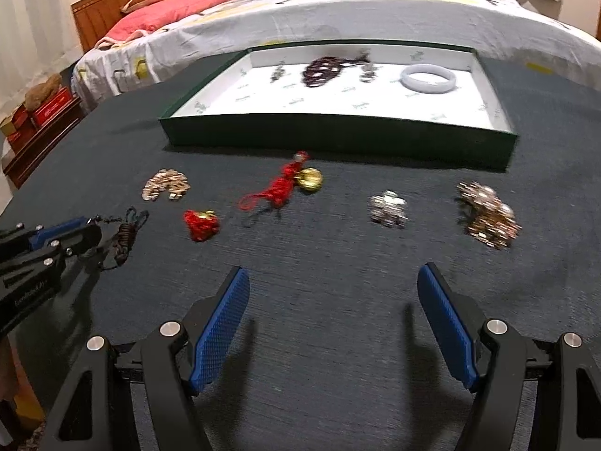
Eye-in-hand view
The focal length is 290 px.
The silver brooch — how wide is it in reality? ~2.3 centimetres
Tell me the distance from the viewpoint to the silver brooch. ~16.9 centimetres
